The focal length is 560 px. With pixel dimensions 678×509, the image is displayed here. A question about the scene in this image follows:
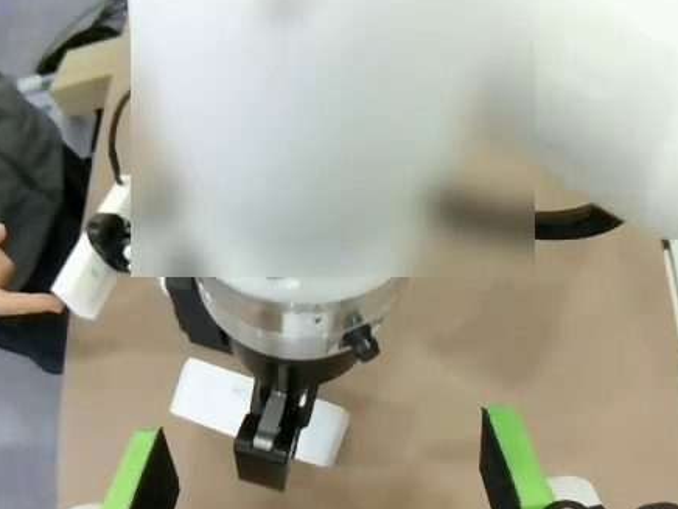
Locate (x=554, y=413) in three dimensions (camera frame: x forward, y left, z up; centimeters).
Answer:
(45.0, -18.6, -13.5)

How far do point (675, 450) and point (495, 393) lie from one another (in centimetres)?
18.0

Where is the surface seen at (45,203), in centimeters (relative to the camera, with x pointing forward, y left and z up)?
(67.9, 38.8, 7.1)

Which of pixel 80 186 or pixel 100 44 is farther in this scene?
pixel 100 44

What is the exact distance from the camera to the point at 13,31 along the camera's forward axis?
213.0 cm

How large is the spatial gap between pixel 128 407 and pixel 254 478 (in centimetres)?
26.3

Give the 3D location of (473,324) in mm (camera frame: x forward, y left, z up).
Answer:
(488, -119, -61)

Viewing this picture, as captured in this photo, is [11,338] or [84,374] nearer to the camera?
[84,374]

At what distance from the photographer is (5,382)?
1551mm

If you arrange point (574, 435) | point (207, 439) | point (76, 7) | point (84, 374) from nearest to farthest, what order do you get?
point (574, 435)
point (207, 439)
point (84, 374)
point (76, 7)

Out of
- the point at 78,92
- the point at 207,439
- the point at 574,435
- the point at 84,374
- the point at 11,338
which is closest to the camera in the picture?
the point at 574,435

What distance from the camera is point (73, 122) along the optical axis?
1.742m

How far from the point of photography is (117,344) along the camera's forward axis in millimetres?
522

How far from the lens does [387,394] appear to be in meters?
0.475

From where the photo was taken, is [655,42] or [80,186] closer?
[655,42]

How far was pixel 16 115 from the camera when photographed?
0.637m

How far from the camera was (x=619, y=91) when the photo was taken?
0.451ft

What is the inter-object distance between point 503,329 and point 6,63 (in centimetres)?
240.8

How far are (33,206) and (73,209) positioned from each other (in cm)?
9.4

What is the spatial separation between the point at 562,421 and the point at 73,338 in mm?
475

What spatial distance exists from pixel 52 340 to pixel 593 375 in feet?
2.374

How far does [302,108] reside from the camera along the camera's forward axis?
119mm

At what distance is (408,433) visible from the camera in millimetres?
460
